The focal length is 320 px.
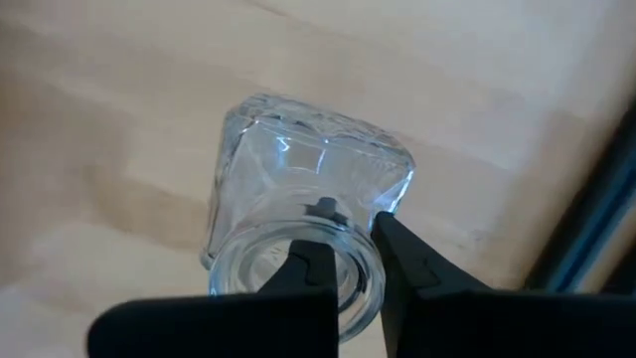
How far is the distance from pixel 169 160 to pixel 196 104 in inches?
1.84

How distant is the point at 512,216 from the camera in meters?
0.228

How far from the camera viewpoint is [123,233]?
0.835 feet

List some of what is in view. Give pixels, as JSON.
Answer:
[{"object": "clear vase", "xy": [299, 189]}]

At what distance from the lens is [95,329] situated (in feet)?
0.115

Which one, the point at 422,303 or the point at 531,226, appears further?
the point at 531,226

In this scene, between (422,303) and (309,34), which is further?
(309,34)

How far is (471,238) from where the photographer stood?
9.24 inches

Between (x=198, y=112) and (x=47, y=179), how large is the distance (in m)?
0.135

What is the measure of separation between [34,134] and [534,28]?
350mm

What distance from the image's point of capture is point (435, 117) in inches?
8.42

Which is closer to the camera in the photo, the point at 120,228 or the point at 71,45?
the point at 71,45

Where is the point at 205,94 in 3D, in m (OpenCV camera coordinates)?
(-0.077, -0.057, 0.221)

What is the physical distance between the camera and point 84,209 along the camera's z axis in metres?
0.251

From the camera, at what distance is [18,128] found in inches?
9.32

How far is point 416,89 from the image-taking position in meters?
0.210

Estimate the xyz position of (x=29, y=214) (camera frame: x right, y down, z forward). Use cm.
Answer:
(-23.0, 2.8, 25.5)

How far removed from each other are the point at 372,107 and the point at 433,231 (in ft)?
0.329
